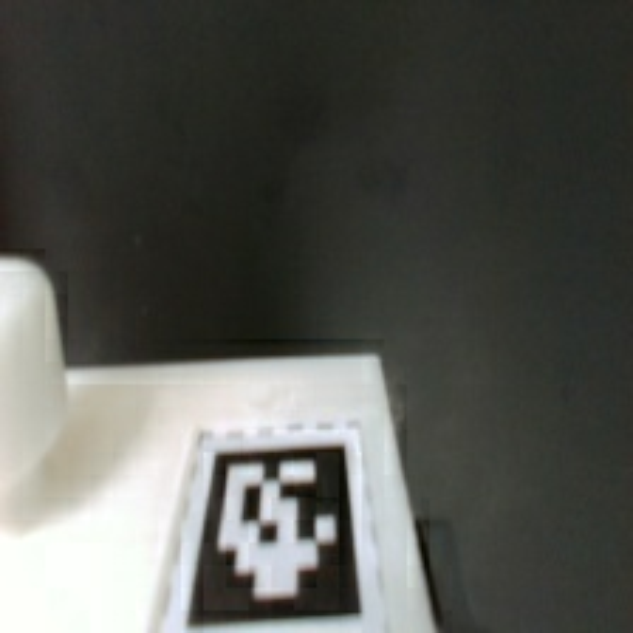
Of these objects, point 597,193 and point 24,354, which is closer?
point 24,354

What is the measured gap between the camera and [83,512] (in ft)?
0.243

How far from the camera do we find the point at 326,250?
0.439 ft

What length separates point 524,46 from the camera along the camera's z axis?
124 millimetres

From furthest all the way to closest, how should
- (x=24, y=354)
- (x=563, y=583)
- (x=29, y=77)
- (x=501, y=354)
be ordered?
(x=563, y=583) > (x=501, y=354) > (x=29, y=77) > (x=24, y=354)

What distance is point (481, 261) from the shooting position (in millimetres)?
137

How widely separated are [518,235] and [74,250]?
0.132m

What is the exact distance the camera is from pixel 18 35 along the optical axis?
117mm

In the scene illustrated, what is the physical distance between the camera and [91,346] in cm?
13.7

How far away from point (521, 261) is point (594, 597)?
0.283ft

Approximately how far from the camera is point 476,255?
0.137 metres

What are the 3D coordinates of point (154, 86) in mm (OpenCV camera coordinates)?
(-45, -34, 122)

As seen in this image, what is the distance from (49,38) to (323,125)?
0.241 ft

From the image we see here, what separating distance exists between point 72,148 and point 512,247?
0.129 meters

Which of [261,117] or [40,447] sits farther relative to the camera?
[261,117]

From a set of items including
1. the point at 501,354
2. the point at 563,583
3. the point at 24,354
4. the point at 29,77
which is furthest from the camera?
the point at 563,583

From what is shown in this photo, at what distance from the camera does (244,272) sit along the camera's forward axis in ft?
0.440

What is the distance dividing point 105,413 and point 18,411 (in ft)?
0.070

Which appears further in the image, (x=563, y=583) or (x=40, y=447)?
(x=563, y=583)

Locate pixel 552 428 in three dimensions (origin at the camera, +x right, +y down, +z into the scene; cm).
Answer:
(7.8, 2.2, 15.1)

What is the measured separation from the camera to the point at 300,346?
0.140 m

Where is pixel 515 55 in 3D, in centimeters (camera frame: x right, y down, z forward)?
(5.4, -4.0, 12.5)

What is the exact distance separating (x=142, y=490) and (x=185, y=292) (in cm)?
6.1
